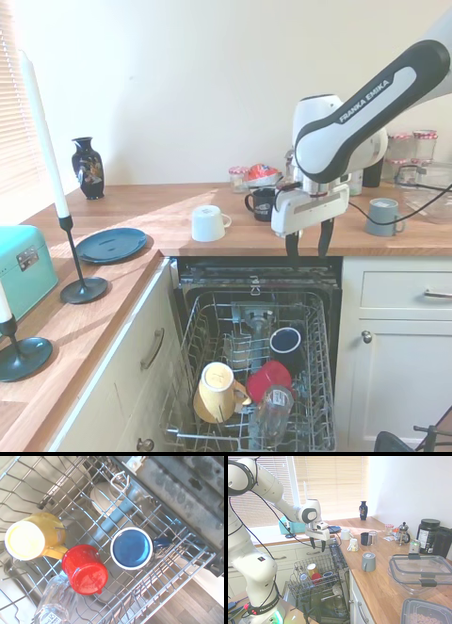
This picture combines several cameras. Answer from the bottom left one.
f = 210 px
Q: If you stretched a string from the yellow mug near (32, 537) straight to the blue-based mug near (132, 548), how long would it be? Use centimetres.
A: 20.0 cm
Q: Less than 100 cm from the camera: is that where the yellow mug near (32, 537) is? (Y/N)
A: Y
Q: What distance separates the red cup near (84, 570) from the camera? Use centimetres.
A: 41.8 cm
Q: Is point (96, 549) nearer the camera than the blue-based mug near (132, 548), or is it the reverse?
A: the blue-based mug near (132, 548)
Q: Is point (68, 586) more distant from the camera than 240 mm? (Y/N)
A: Y
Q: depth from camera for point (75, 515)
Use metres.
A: 0.585 m
